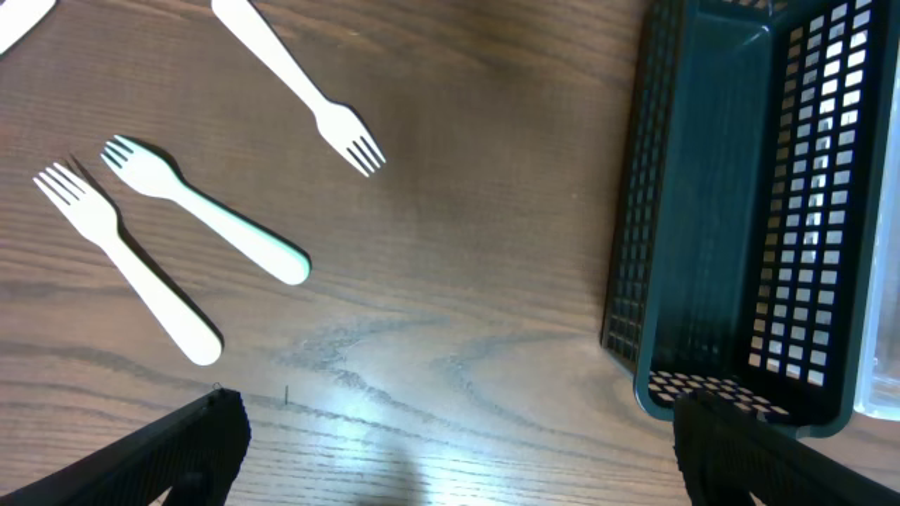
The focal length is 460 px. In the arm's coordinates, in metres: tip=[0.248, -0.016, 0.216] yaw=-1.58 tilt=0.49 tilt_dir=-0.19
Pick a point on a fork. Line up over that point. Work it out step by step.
Fork: pixel (86, 208)
Spot straight below the gripper: (420, 310)
Gap right in the image ≈ -0.224 m
Gap up in the image ≈ 0.067 m
Image right, in the arm's axes = (cos(yaw), sin(yaw)) = (cos(-1.58), sin(-1.58)) = (-0.009, -1.000)
Image up, in the arm's axes = (-sin(yaw), cos(yaw)) = (1.000, -0.009)
Move = gap right × image right + gap up × image up = -0.224 × (-0.009, -1.000) + 0.067 × (1.000, -0.009) = (0.069, 0.223) m
Target = tip + move = (0.248, -0.016) + (0.069, 0.223) = (0.317, 0.207) m
Distance to move = √(0.069² + 0.223²) = 0.233 m
Lined up already (within 0.02 m)? 0.233 ≥ 0.02, so no
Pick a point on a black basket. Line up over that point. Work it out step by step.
Black basket: pixel (764, 83)
Spot straight below the gripper: (420, 310)
Gap right in the image ≈ 0.256 m
Gap up in the image ≈ 0.170 m
Image right, in the arm's axes = (cos(yaw), sin(yaw)) = (cos(-1.58), sin(-1.58)) = (-0.009, -1.000)
Image up, in the arm's axes = (-sin(yaw), cos(yaw)) = (1.000, -0.009)
Move = gap right × image right + gap up × image up = 0.256 × (-0.009, -1.000) + 0.170 × (1.000, -0.009) = (0.168, -0.258) m
Target = tip + move = (0.248, -0.016) + (0.168, -0.258) = (0.416, -0.274) m
Distance to move = √(0.168² + (-0.258)²) = 0.308 m
Lined up already (within 0.02 m)? 0.308 ≥ 0.02, so no
